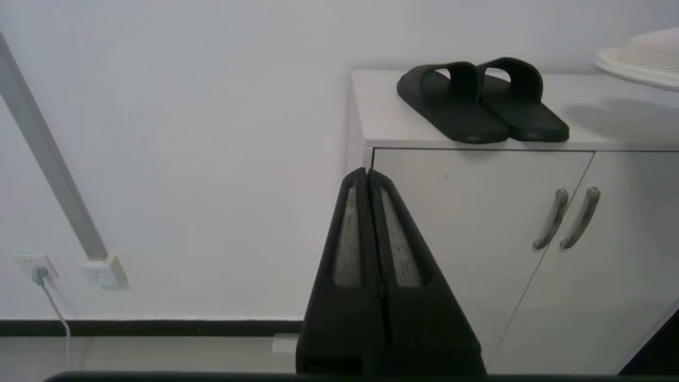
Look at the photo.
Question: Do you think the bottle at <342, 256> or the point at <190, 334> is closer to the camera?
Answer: Can't see any bottle.

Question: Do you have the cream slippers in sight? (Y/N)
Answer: N.

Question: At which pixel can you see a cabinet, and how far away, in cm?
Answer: <466, 222>, 39.6 cm

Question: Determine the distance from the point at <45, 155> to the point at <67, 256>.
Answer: About 26.6 cm.

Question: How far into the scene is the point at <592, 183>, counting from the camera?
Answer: About 37.7 cm.

